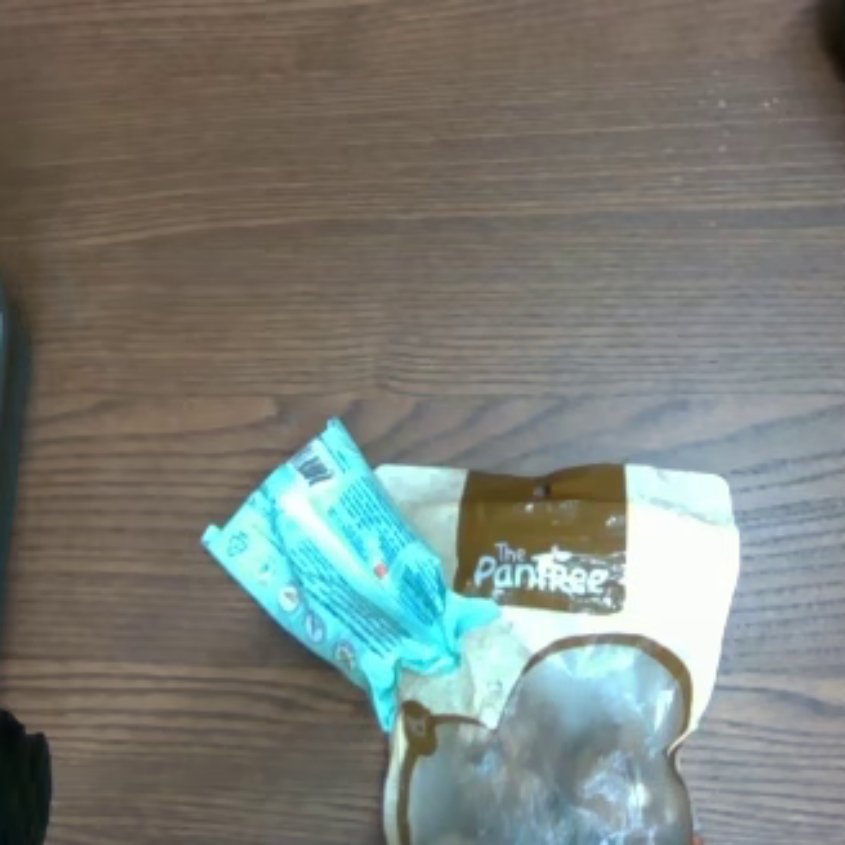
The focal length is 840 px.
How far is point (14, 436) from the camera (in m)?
0.394
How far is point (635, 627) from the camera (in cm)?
33.1
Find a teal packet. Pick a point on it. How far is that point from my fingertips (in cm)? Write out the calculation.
Where the fingertips would meet: pixel (424, 762), depth ≈ 9.5 cm
Teal packet: pixel (318, 550), depth ≈ 33.4 cm
Forward = object depth − fingertip depth = 33.4 − 9.5 = 23.9 cm
Right of the fingertips ≈ -4.5 cm
Down from the fingertips ≈ 0.0 cm
Straight-line distance = √(forward² + right² + down²) = √(23.9² + (-4.5)² + 0.0²) = 24.3 cm
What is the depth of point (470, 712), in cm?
32.3
